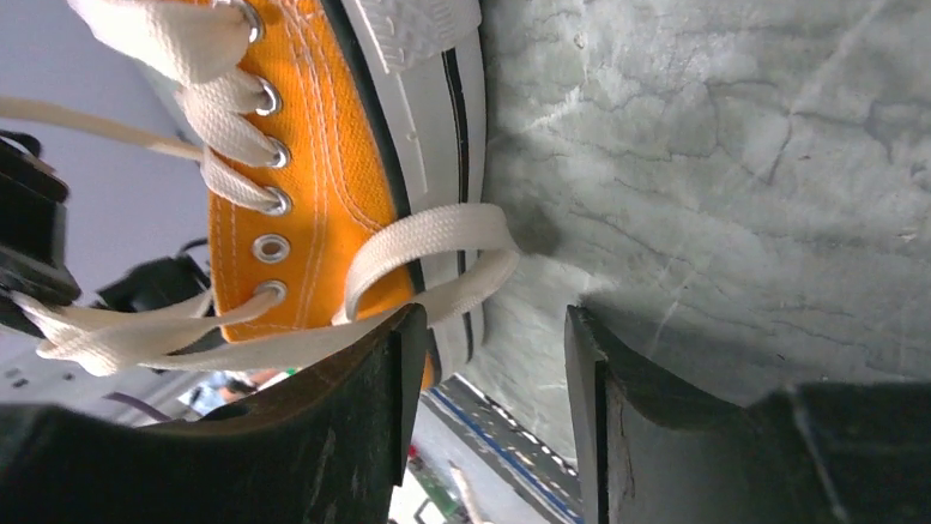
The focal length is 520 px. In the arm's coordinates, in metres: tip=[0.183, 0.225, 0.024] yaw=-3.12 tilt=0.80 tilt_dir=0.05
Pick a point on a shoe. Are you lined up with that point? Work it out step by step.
Shoe: pixel (316, 121)
Spot straight below the gripper: (539, 280)
Gap right in the image ≈ -0.031 m
Gap up in the image ≈ 0.061 m
Image right, in the arm's axes = (cos(yaw), sin(yaw)) = (cos(-3.12), sin(-3.12)) = (-1.000, -0.022)
Image up, in the arm's axes = (-sin(yaw), cos(yaw)) = (0.022, -1.000)
Move = gap right · image right + gap up · image up = -0.031 · (-1.000, -0.022) + 0.061 · (0.022, -1.000) = (0.032, -0.060) m
Goal = tip + move = (0.183, 0.225) + (0.032, -0.060) = (0.215, 0.165) m
Length of the move = √(0.032² + (-0.060)²) = 0.068 m
Lined up (within 0.02 m)? 0.068 ≥ 0.02, so no
